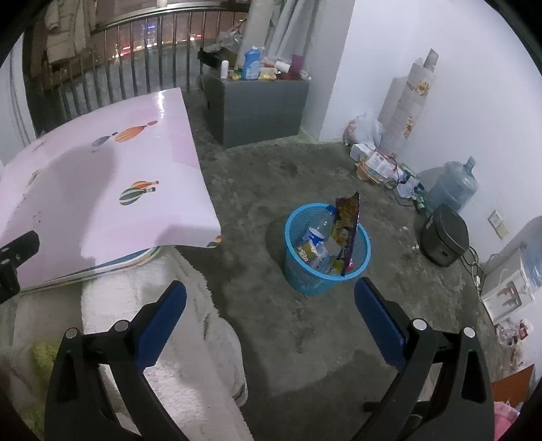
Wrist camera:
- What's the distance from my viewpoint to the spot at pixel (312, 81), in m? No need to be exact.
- 1.15 m.
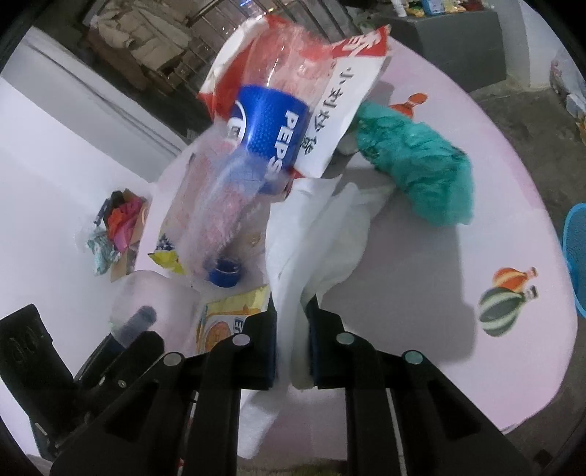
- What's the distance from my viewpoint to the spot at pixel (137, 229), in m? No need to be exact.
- 1.02 m.
